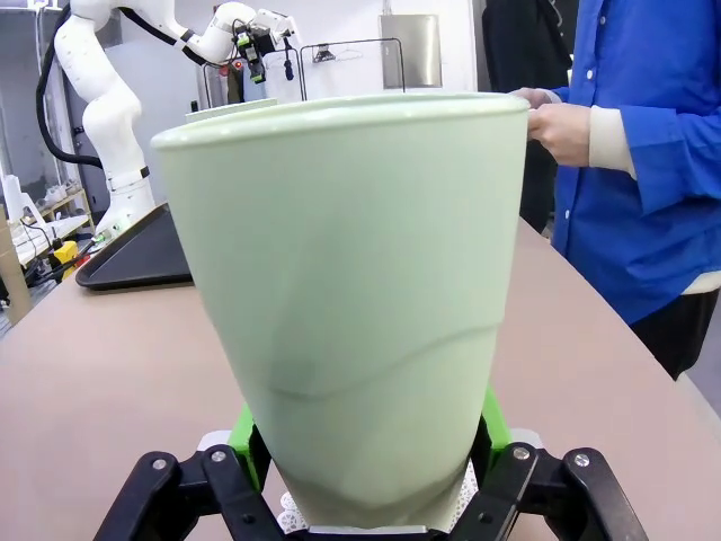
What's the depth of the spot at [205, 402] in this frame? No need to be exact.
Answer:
About 235 mm
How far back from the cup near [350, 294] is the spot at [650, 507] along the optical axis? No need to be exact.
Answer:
About 66 mm
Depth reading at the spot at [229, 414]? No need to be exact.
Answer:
About 224 mm
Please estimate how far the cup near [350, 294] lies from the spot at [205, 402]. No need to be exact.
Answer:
About 208 mm
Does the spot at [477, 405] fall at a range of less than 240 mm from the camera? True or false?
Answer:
True
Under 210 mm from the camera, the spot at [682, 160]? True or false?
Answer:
False
